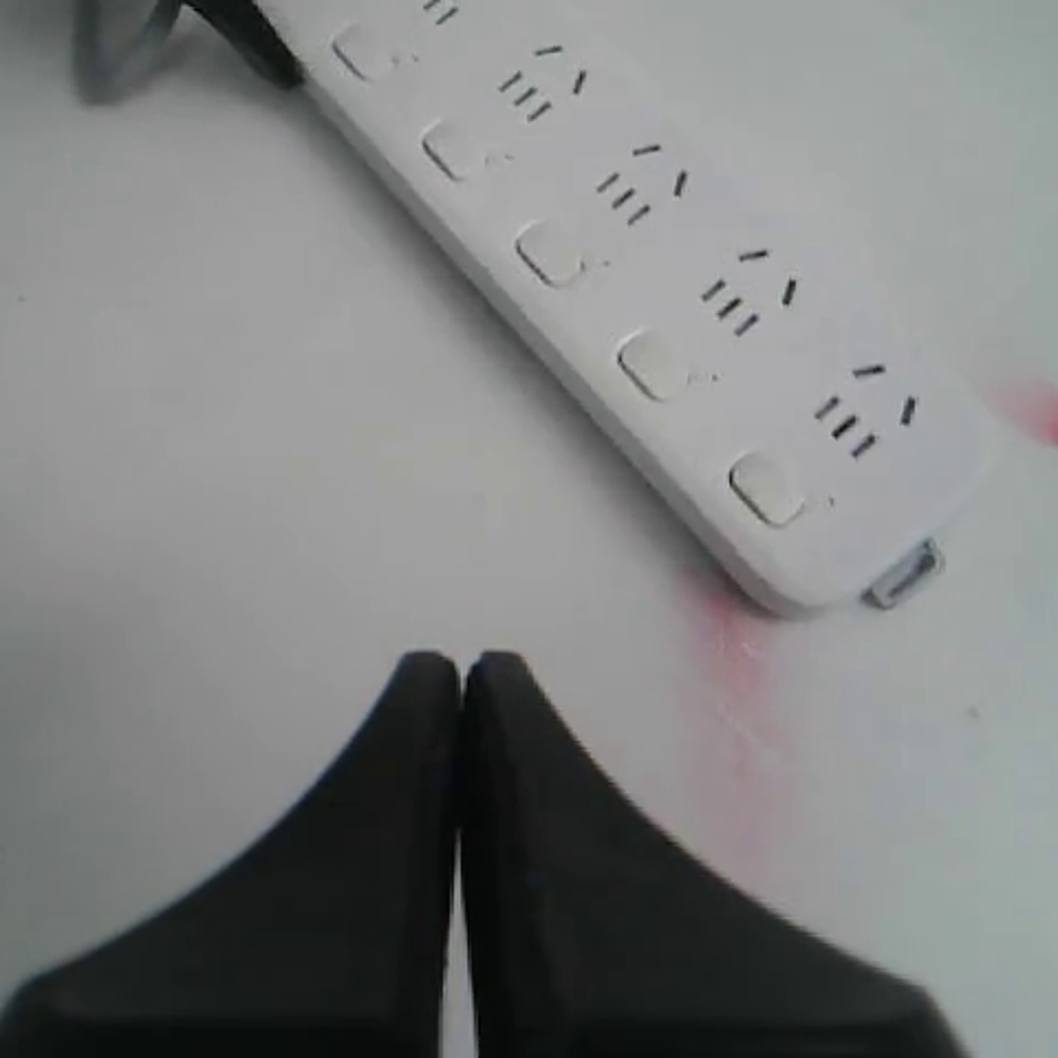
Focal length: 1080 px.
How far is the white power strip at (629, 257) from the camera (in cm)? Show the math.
Physical span ~ 6.9 cm
Edges: (531, 345), (724, 174)
Span in the image = sqrt((724 - 531)**2 + (345 - 174)**2) = 258 px
Distance from the camera = focal length * physical span / span in the image = 1080 * 6.9 / 258 = 28.9 cm
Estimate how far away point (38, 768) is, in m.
0.301
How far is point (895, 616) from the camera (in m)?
0.286
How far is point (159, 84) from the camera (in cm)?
35.1
